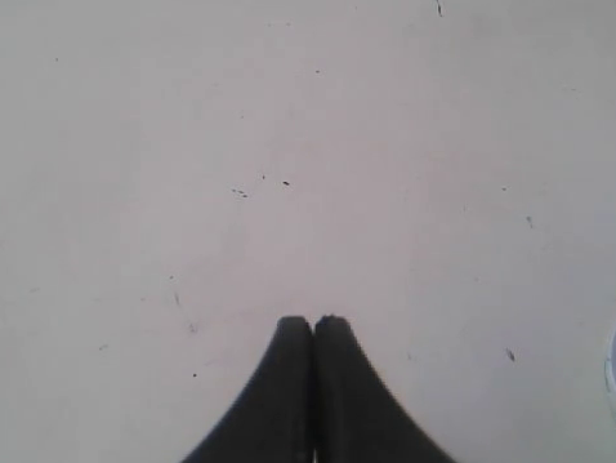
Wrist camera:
Q1. Which of the surface at (452, 10) and the surface at (197, 332) is at the front, depth-wise? Tell me briefly.
A1. Pretty sure it's the surface at (197, 332).

Q2. Which is nearest the camera out of the surface at (499, 405) and the surface at (446, 284)? Tell me briefly.
A2. Looks like the surface at (499, 405).

Q3. What distance separates the surface at (197, 332) from the surface at (452, 10) in cm? Tell me briefly.
A3. It's about 29.1 centimetres.

Q4. Which of the two, the surface at (126, 432) or the surface at (289, 292), is further from the camera? Tell me briefly.
A4. I'd go with the surface at (289, 292).

Q5. How far does the surface at (424, 44) lie from the point of view of this shot in cm? Tell me briefly.
A5. 39.7 centimetres or so.

Q6. I need the actual distance from the surface at (126, 432) to the surface at (446, 284), not the on-screen one. In cm, please. Tell me briefly.
A6. About 13.8 centimetres.

